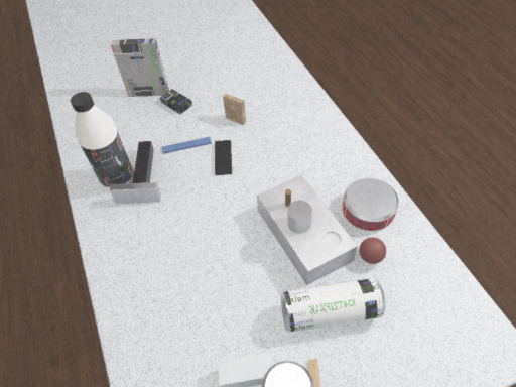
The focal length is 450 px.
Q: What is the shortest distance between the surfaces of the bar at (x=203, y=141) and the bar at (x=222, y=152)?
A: about 0.6 cm
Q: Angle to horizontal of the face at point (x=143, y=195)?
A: about 90°
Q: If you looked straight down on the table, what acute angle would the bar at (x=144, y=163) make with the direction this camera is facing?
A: about 1°
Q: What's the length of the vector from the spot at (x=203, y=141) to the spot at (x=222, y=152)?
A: about 4.8 cm
